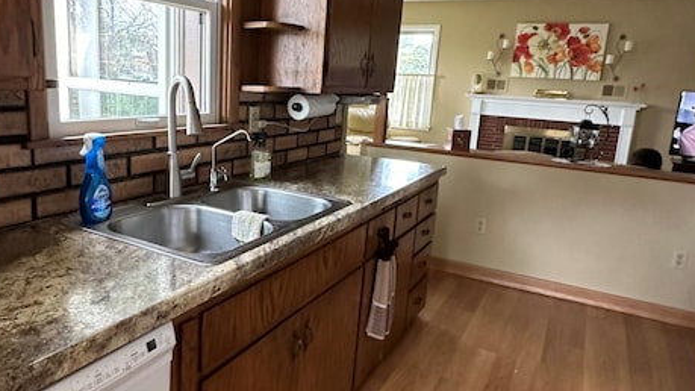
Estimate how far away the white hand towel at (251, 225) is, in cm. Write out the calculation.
Edge pixels: (230, 227), (272, 227)
Actual span ≈ 13.5 cm
Apparent span = 272 - 230 = 42 px
Focal length ≈ 500 px
Depth = focal length * actual span / apparent span = 500 * 13.5 / 42 = 160.7 cm
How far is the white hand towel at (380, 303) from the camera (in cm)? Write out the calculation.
Edge pixels: (393, 254), (378, 341)
Actual span ≈ 36.2 cm
Apparent span = sqrt((393 - 378)^2 + (341 - 254)^2) = 88 px
Depth = focal length * actual span / apparent span = 500 * 36.2 / 88 = 205.7 cm
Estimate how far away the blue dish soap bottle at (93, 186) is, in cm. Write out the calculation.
Edge pixels: (95, 134), (95, 225)
Actual span ≈ 25.4 cm
Apparent span = 225 - 134 = 91 px
Depth = focal length * actual span / apparent span = 500 * 25.4 / 91 = 139.6 cm
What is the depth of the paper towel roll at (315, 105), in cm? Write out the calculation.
Edge pixels: (286, 107), (337, 107)
Actual span ≈ 23.2 cm
Apparent span = 337 - 286 = 51 px
Depth = focal length * actual span / apparent span = 500 * 23.2 / 51 = 227.5 cm
